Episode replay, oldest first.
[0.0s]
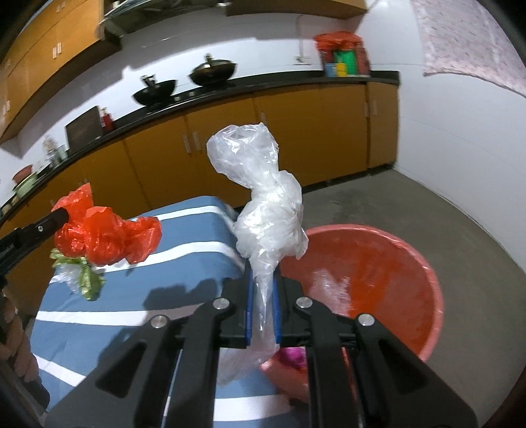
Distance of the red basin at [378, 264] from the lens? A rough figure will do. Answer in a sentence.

From the viewpoint of this photo, the red basin at [378, 264] is 31 cm away.

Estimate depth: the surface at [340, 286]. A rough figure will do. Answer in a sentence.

Along the camera's viewing axis, the surface at [340, 286] is 37 cm out.

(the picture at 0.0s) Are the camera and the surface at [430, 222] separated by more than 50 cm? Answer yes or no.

Yes.

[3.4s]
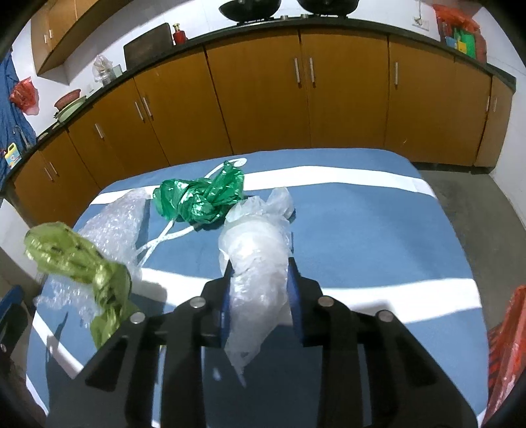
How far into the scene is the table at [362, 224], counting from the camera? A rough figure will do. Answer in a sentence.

Seen from the camera, the table at [362, 224] lies at a depth of 16 cm.

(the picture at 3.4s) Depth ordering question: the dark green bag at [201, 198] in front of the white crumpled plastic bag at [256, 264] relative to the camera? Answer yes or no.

No.

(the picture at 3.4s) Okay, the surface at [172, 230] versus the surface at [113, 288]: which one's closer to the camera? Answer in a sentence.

Between the surface at [172, 230] and the surface at [113, 288], the one that comes first in depth is the surface at [113, 288].

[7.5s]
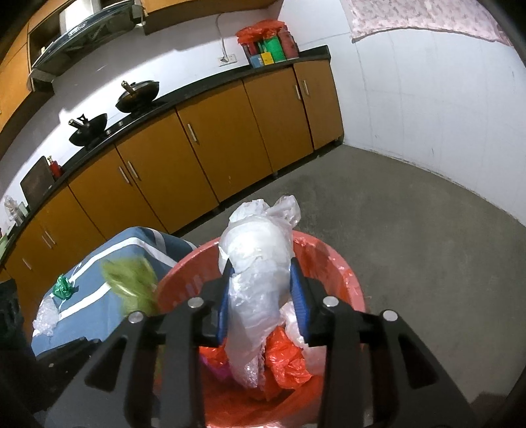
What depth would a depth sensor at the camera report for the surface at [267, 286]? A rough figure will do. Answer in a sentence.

Looking through the camera, the surface at [267, 286] is about 9 cm away.

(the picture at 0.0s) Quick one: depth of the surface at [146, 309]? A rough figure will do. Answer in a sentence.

The scene depth at the surface at [146, 309] is 25 cm.

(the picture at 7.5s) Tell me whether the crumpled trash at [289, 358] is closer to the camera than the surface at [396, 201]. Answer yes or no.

Yes.

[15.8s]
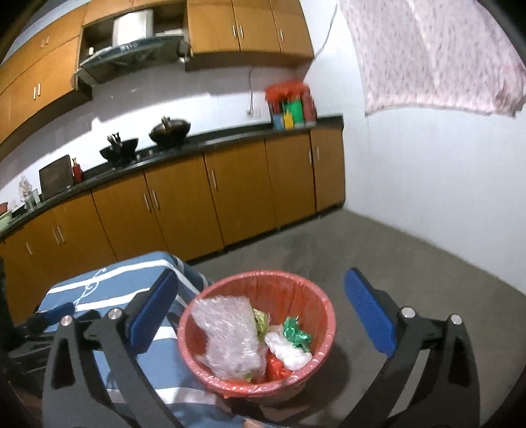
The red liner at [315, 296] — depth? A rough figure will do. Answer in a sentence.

In this image, the depth of the red liner at [315, 296] is roughly 35 cm.

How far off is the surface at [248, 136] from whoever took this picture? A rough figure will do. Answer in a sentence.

Measured from the camera, the surface at [248, 136] is 120 cm away.

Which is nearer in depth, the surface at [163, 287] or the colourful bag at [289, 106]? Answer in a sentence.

In the comparison between the surface at [163, 287] and the colourful bag at [289, 106], the closer to the camera is the surface at [163, 287].

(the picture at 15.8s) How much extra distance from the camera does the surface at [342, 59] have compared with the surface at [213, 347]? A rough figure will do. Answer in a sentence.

Compared with the surface at [213, 347], the surface at [342, 59] is farther from the lens by 88 cm.

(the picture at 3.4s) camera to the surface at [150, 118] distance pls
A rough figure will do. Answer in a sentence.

Along the camera's viewing axis, the surface at [150, 118] is 82 cm out.

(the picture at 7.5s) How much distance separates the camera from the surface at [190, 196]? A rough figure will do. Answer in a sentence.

The scene depth at the surface at [190, 196] is 113 cm.

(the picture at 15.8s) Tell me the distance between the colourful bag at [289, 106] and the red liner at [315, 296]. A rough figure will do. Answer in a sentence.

The distance from the colourful bag at [289, 106] to the red liner at [315, 296] is 170 cm.

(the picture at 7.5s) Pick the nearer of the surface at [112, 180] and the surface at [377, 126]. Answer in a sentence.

Of the surface at [112, 180] and the surface at [377, 126], the camera is closer to the surface at [112, 180].

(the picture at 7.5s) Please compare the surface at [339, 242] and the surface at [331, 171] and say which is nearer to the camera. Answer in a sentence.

Between the surface at [339, 242] and the surface at [331, 171], the one more in the foreground is the surface at [339, 242].

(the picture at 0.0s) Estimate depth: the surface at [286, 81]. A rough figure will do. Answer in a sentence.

The surface at [286, 81] is at a depth of 92 cm.

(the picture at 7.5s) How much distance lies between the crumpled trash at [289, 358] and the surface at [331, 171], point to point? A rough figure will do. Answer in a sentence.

The actual distance between the crumpled trash at [289, 358] and the surface at [331, 171] is close to 122 cm.

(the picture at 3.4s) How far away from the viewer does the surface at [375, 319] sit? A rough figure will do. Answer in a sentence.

The z-distance from the camera to the surface at [375, 319] is 6 cm.

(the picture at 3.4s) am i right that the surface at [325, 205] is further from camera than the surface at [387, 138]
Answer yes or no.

No.

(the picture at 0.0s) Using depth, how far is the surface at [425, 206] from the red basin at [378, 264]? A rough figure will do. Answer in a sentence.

The red basin at [378, 264] lies at a distance from the surface at [425, 206] of about 112 cm.

